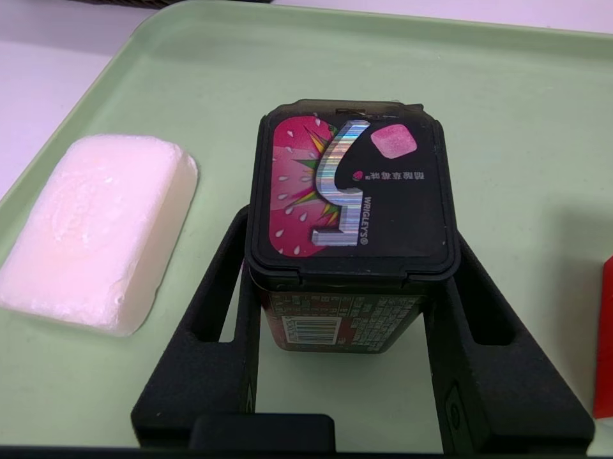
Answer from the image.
Estimate how far from the lens the spot at pixel (569, 269) is. A rough figure will do. Reply in plain English.
Answer: Its depth is about 152 mm.
distance camera the spot at pixel (12, 188)
A rough figure will do. Reply in plain English.
Answer: It's 206 mm away.
Tell me: the small black packet at (351, 192) or the white soap bar at (99, 230), which is nearer the camera? Reply in plain English.
Answer: Should be the small black packet.
Say how far the white soap bar at (99, 230) is from the small black packet at (351, 192). A rough figure will do. Reply in plain English.
Answer: My estimate is 115 mm.
How much distance separates the camera from the spot at pixel (542, 320)? A rough figure will do. Reply in plain English.
Answer: I'd estimate 145 mm.
Need depth of the spot at pixel (274, 44) from the camera. A rough figure will do. Reply in plain English.
Answer: Around 241 mm.
